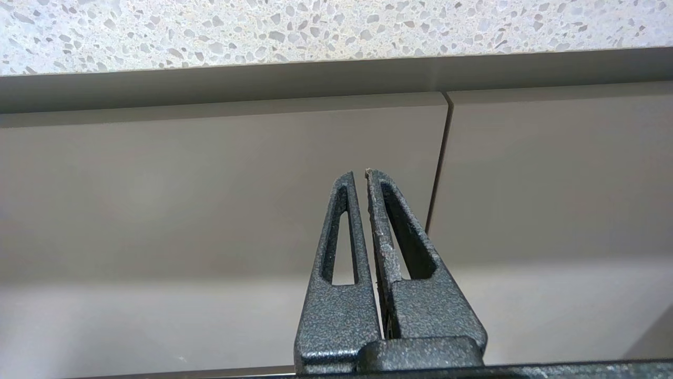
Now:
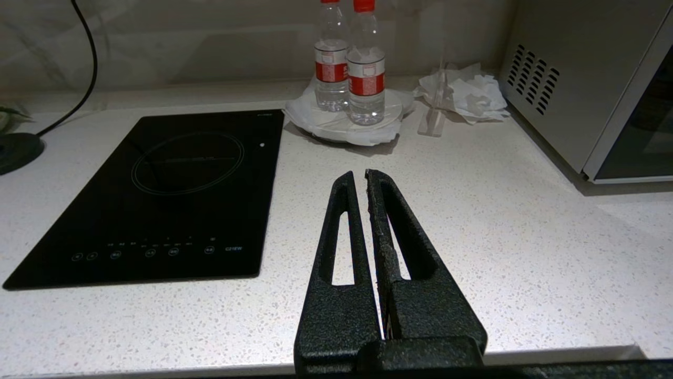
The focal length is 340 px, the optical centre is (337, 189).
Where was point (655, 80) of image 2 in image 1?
out of view
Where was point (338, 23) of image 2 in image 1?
out of view
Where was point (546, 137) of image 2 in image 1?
out of view
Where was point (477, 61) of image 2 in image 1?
out of view
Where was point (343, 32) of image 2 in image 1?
out of view
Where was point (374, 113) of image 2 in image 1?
out of view
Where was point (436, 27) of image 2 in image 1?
out of view
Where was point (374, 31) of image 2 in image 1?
out of view
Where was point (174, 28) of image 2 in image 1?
out of view
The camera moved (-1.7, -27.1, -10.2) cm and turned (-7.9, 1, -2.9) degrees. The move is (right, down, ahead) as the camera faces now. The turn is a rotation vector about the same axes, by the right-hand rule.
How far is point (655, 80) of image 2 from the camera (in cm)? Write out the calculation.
Match in image 1: out of view, so can't triangulate
Depth by eye ≈ 38.8 cm
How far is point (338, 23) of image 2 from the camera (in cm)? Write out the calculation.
Match in image 1: out of view, so can't triangulate
Depth by eye ≈ 56.6 cm
